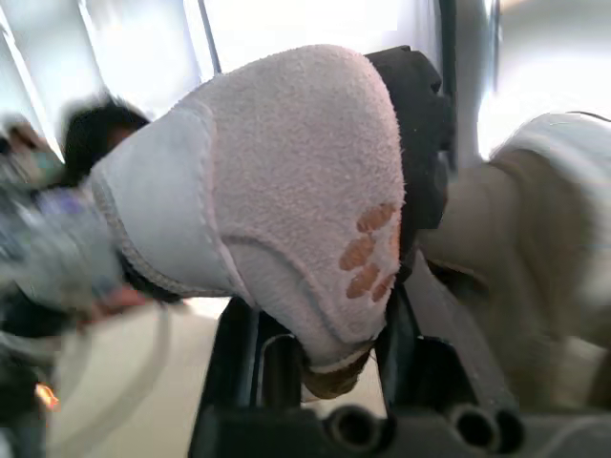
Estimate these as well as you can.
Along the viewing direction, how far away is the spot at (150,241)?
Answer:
6.4 cm.
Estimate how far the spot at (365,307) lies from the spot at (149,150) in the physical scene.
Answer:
4.5 cm.
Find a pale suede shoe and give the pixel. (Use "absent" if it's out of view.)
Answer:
(278,162)
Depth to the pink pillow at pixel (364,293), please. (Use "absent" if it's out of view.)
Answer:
absent
